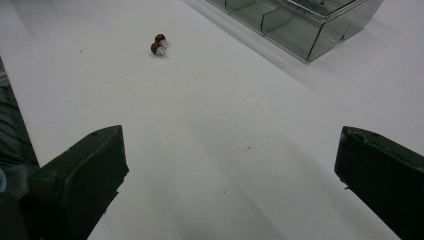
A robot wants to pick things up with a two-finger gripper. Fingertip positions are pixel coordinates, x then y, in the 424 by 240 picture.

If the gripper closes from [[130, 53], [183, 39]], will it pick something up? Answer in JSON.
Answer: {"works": true}

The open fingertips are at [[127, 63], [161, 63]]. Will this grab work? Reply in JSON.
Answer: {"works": false, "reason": "misses"}

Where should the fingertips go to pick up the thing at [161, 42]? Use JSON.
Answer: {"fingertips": [[143, 47], [174, 48]]}

